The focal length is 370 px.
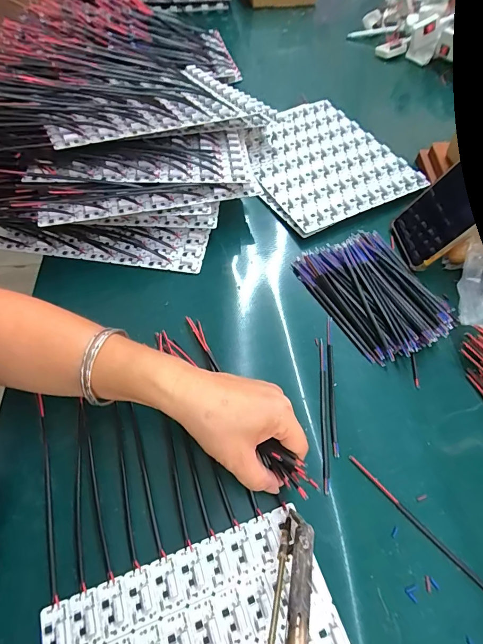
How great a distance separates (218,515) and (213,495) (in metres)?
0.016

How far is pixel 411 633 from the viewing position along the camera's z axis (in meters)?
0.260

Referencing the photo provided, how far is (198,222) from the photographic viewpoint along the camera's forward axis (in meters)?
0.422

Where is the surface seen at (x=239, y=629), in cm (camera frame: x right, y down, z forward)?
(-0.1, 21.7, 25.8)

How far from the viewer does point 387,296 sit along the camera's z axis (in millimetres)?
386

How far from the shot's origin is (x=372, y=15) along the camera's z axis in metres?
0.726

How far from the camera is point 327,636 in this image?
0.835 ft

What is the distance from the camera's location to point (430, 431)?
33.4 centimetres

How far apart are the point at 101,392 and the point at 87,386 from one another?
0.044 ft

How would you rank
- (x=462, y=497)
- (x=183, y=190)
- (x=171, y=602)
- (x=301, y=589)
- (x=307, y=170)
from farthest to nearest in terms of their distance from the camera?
(x=307, y=170) > (x=183, y=190) > (x=462, y=497) > (x=171, y=602) > (x=301, y=589)

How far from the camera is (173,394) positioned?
261mm

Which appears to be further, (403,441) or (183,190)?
(183,190)

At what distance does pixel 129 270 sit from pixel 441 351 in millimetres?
349

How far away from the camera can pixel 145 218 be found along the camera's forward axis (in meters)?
0.420

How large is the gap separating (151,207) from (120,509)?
30.0 cm

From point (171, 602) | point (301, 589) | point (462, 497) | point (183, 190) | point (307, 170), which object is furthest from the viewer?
point (307, 170)

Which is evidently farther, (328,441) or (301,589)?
(328,441)

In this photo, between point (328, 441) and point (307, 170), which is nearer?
point (328, 441)

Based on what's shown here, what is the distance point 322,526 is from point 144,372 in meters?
0.183

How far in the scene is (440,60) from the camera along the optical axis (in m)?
0.657

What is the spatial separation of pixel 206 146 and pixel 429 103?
20.66 inches

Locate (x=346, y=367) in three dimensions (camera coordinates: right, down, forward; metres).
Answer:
(0.104, 0.046, 0.364)

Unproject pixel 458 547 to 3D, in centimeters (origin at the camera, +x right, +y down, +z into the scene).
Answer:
(16.7, 17.4, 28.2)
